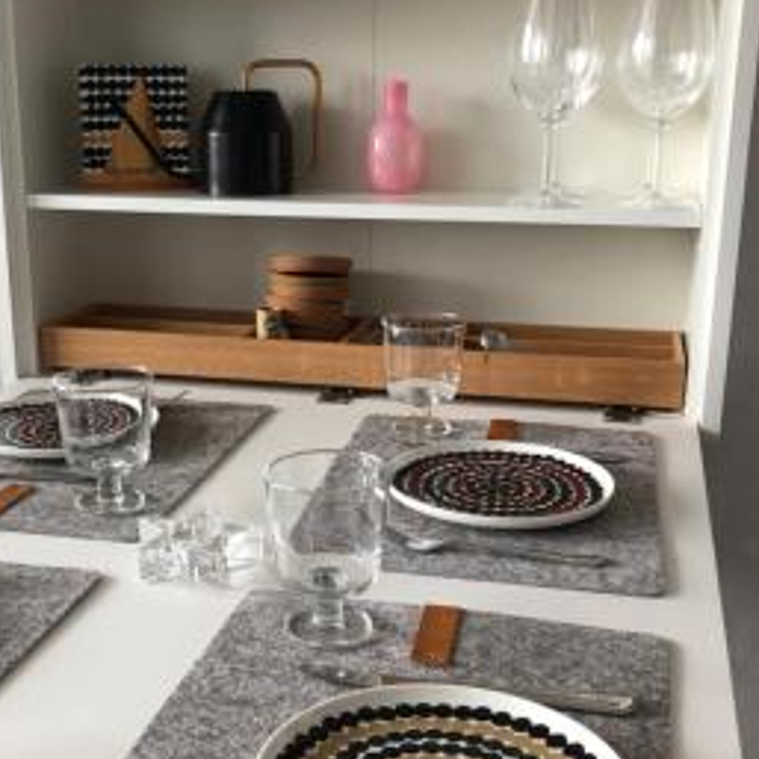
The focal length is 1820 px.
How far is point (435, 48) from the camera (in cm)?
190.7
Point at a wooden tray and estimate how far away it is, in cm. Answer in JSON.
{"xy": [361, 352], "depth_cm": 180.8}
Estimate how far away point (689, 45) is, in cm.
174.0
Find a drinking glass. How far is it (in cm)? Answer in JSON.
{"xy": [665, 63], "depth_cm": 175.0}
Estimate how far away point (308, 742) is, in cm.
102.3
